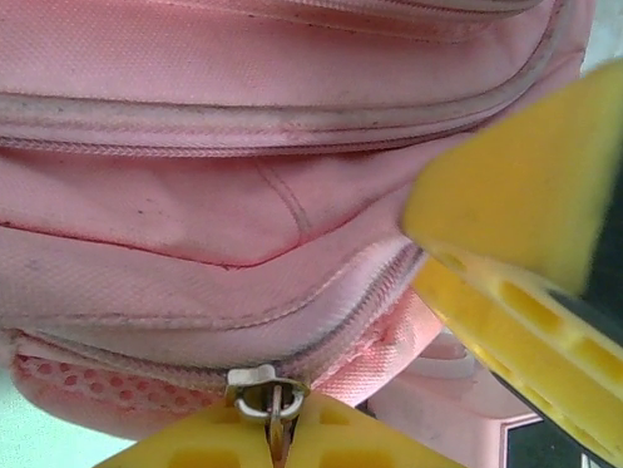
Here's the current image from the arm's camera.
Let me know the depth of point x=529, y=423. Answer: Around 18.0 centimetres.
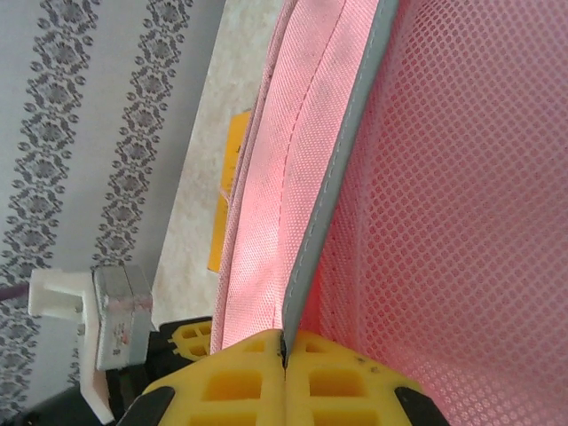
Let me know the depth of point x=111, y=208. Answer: Around 63.0 centimetres.
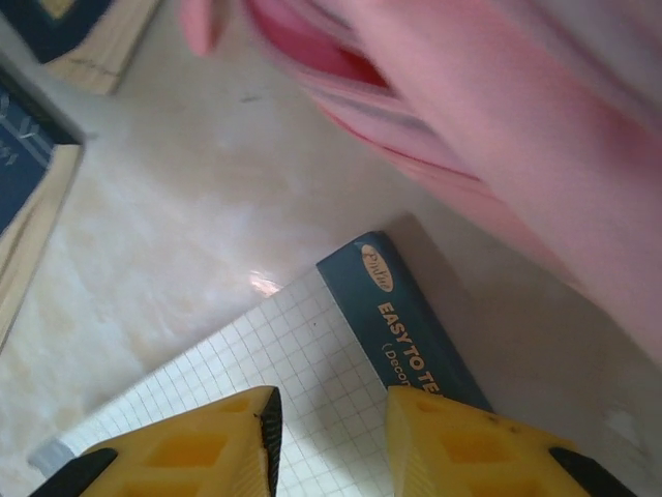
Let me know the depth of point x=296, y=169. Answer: Around 11.4 centimetres.
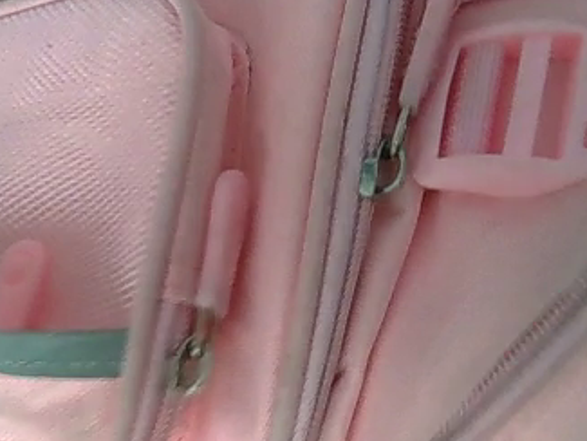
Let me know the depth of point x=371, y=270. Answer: Around 16.5 centimetres.
